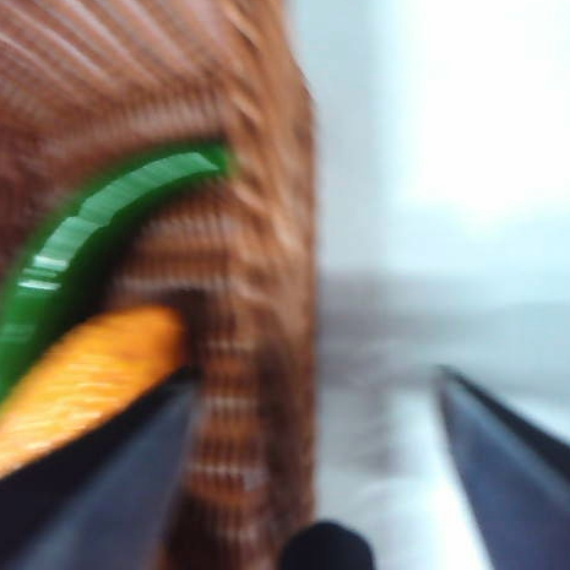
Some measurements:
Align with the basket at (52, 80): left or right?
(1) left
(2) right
1
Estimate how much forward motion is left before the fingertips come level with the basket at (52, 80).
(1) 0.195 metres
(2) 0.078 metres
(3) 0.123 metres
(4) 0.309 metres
3
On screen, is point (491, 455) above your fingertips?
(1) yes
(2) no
2
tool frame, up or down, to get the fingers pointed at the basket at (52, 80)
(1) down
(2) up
2
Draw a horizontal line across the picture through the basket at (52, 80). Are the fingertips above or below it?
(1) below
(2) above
1
